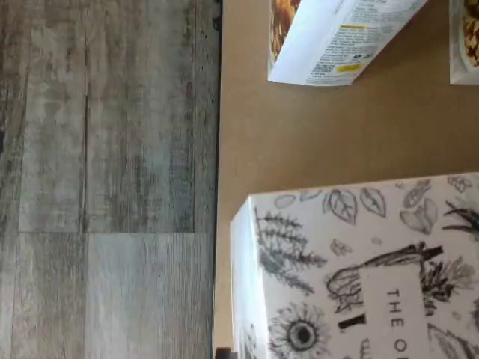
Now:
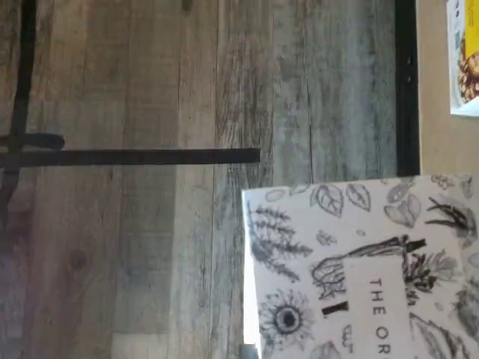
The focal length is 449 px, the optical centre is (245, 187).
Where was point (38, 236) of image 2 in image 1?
out of view
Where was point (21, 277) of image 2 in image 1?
out of view
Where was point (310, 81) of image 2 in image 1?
[91, 29]
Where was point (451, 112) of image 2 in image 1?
[268, 76]
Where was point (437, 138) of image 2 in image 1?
[244, 117]
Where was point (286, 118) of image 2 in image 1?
[50, 84]
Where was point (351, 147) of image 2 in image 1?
[150, 130]
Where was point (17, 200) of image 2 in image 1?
out of view
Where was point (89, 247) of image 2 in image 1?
out of view
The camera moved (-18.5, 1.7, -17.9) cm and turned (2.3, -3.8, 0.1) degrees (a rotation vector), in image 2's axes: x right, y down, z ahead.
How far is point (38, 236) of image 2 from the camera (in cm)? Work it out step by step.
Match in image 1: out of view, so can't triangulate
Depth by eye ~ 53.8 cm
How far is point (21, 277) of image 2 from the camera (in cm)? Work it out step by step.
Match in image 1: out of view, so can't triangulate
Depth by eye ~ 53.0 cm
